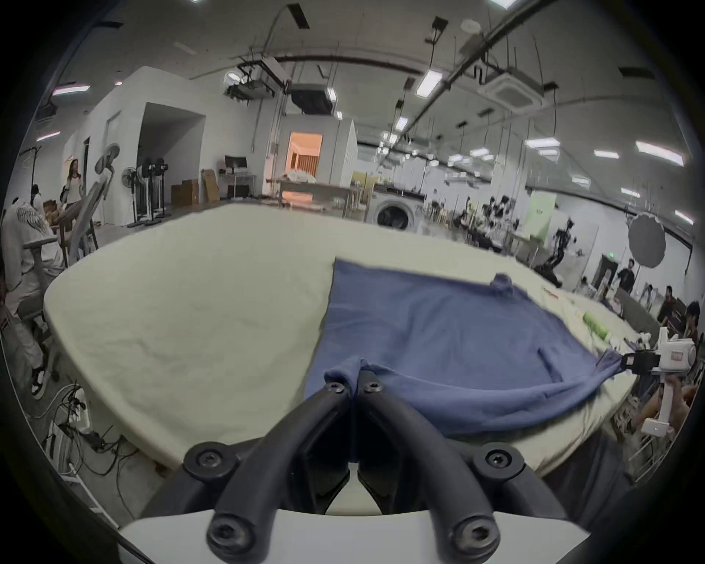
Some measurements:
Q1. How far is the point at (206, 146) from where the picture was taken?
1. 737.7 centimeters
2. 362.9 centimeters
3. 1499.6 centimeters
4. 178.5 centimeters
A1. 2

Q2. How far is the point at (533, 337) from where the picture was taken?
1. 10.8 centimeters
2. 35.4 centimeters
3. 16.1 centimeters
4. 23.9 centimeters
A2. 2

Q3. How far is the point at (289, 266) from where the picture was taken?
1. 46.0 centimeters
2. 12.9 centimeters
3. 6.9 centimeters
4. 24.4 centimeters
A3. 1

